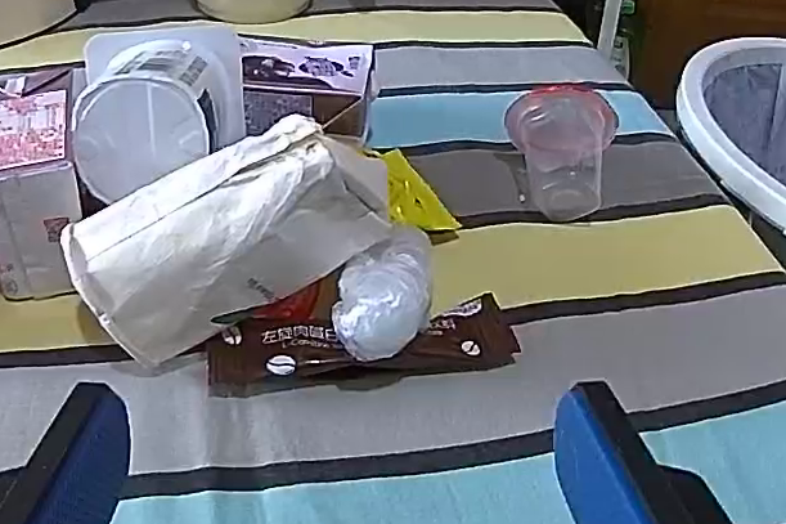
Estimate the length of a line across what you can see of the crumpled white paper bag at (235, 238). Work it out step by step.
True span: about 4.6 cm
Opposite edges: (193, 161), (270, 302)
Span in the image = sqrt((270 - 193)^2 + (302 - 161)^2) = 161 px
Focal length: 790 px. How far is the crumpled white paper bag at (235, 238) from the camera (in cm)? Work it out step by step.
Depth = focal length * true span / span in the image = 790 * 4.6 / 161 = 22.6 cm
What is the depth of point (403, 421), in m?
0.22
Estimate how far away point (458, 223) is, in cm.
29.9
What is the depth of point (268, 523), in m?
0.19
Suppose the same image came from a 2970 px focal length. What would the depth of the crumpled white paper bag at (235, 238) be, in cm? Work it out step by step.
Depth = focal length * true span / span in the image = 2970 * 4.6 / 161 = 84.9 cm
